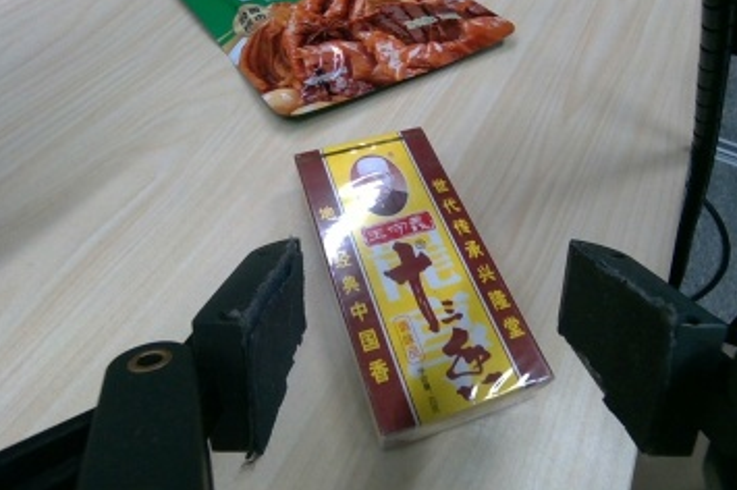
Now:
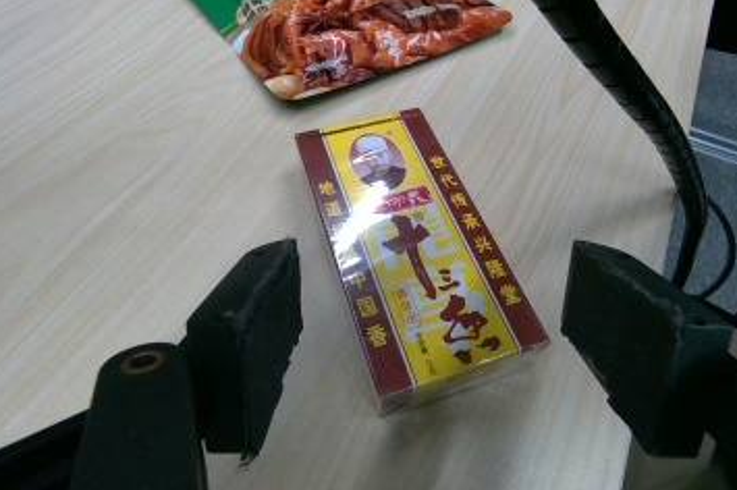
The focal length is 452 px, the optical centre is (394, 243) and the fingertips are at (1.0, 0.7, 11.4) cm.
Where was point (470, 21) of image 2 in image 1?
[471, 32]
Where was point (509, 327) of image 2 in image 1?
[512, 361]
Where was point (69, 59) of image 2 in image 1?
[63, 67]
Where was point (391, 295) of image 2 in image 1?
[393, 328]
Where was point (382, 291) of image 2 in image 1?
[384, 324]
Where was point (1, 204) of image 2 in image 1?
out of view
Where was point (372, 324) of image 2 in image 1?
[374, 359]
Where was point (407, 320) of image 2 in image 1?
[410, 355]
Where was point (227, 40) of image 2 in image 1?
[224, 50]
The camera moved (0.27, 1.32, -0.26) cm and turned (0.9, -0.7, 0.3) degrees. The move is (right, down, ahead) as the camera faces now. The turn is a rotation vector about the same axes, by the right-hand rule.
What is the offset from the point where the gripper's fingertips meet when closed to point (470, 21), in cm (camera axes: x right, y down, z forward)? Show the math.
Match in image 1: (471, 32)
Lens distortion: small
Without the rotation = (471, 32) rotated by (-0.9, 0.7, -0.3) degrees = (475, 40)
Parallax in y = 40 - 21 = 19 px
Pixels from centre = 40 - 243 = -203 px
Depth = (focal length · move down - pixels from centre · move ahead) / parallax = (452 · 1.32 - (-203) · (-0.26)) / 19 = (596.64 - 52.78) / 19 = 543.86 / 19 = 28.6 cm
Right of the camera = (x - centre x) · depth / focal length = (470 - 394) · 28.6 / 452 = 4.8 cm
Down from the camera = (y - centre y) · depth / focal length = (21 - 243) · 28.6 / 452 = -14.0 cm
From the fingertips = (right, down, depth) - fingertips = (4.8, -14.0, 28.6) - (1.0, 0.7, 11.4) = (3.8, -14.7, 17.2) cm
If I closed now, would that point be between the fingertips? no
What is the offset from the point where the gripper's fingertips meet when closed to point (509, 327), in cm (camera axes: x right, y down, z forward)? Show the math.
Match in image 1: (512, 361)
Lens distortion: small
Without the rotation = (512, 361) rotated by (-0.9, 0.7, -0.3) degrees = (519, 368)
Parallax in y = 368 - 327 = 41 px
Pixels from centre = 368 - 243 = 125 px
Depth = (focal length · move down - pixels from centre · move ahead) / parallax = (452 · 1.32 - 125 · (-0.26)) / 41 = (596.64 - (-32.5)) / 41 = 629.14 / 41 = 15.3 cm
Right of the camera = (x - centre x) · depth / focal length = (509 - 394) · 15.3 / 452 = 3.9 cm
Down from the camera = (y - centre y) · depth / focal length = (327 - 243) · 15.3 / 452 = 2.8 cm
From the fingertips = (right, down, depth) - fingertips = (3.9, 2.8, 15.3) - (1.0, 0.7, 11.4) = (2.9, 2.1, 3.9) cm
If I closed now, would that point be between the fingertips? no
